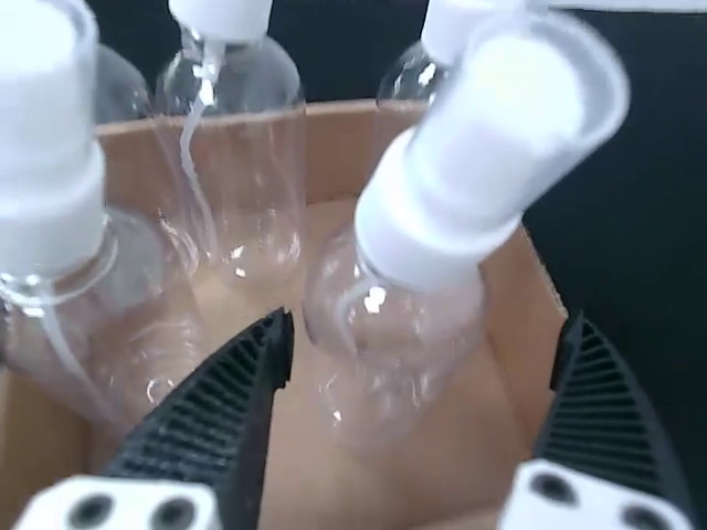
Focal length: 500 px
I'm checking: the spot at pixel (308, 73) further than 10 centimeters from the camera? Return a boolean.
True
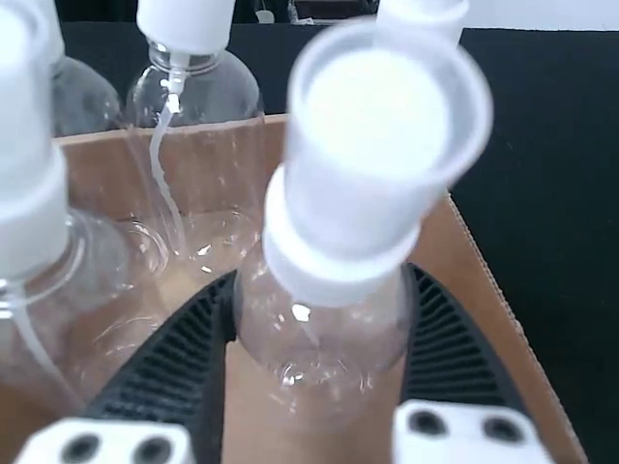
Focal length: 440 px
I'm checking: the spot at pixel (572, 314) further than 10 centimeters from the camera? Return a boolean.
True
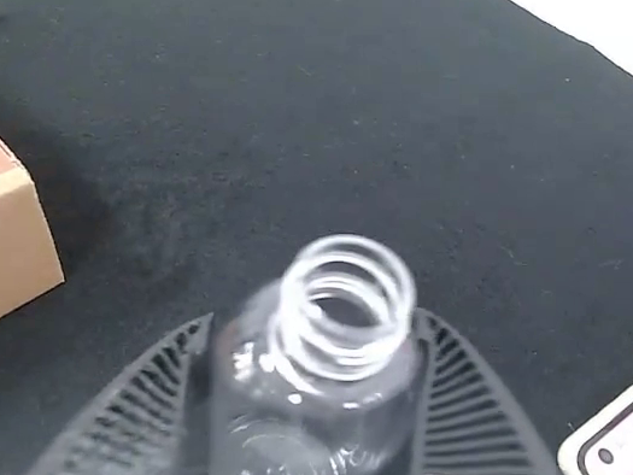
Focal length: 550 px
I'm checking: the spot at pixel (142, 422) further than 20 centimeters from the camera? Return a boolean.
False
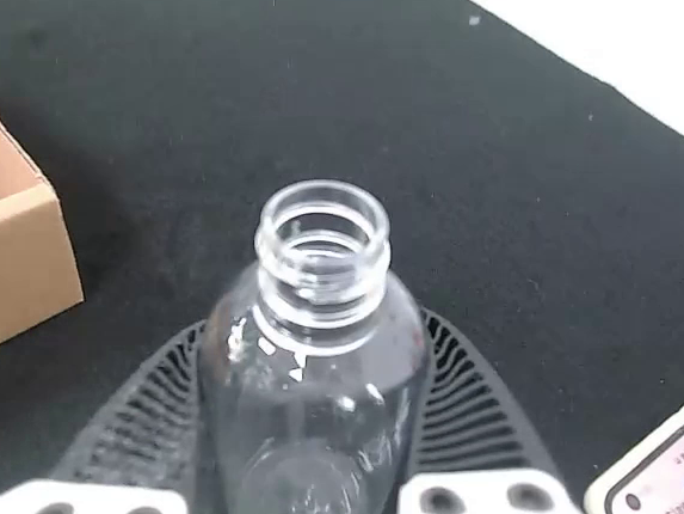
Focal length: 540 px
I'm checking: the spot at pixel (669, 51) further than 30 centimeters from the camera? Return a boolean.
True
